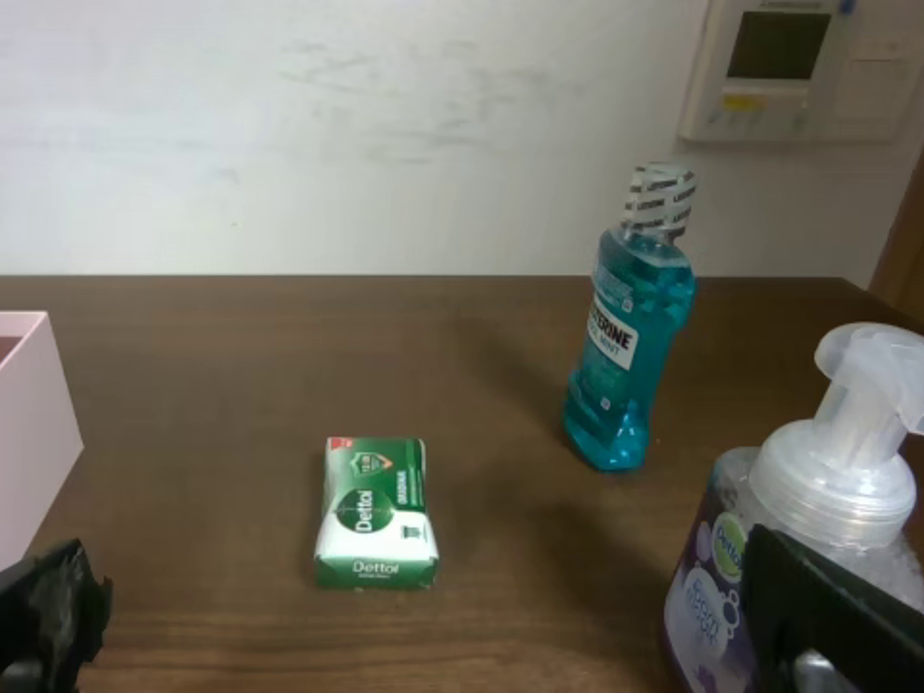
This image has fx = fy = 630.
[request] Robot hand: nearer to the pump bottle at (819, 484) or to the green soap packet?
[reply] Looks like the pump bottle.
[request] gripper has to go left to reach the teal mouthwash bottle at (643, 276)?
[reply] no
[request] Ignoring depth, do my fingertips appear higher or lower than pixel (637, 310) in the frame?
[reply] The fingertips are lower in the frame.
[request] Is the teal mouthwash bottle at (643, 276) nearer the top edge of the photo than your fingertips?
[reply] Yes.
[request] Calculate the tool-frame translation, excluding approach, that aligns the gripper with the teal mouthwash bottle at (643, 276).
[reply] It's 5.1 inches to the right and 1.3 inches down.
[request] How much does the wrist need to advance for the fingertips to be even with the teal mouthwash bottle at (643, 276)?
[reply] Looks like 9.6 inches.
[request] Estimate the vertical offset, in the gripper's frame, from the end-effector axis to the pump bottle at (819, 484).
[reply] The up/down move of the end effector in its own frame that lines it up with the pump bottle at (819, 484) is 1.9 inches down.
